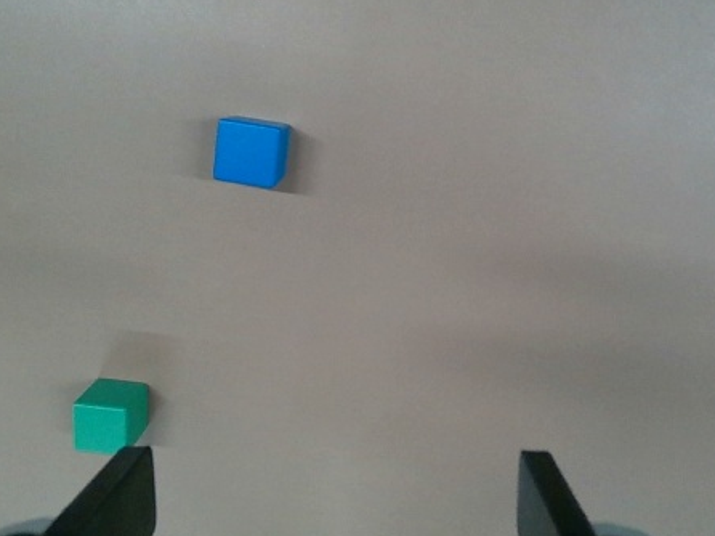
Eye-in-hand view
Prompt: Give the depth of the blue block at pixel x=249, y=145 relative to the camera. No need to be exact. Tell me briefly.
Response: Looks like 19 in.

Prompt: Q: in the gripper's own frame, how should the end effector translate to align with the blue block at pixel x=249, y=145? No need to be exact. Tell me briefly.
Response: Adjust 4 in to the left and 4 in up.

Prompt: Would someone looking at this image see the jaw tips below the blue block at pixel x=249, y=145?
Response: Yes.

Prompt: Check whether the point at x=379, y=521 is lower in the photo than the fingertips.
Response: Yes.

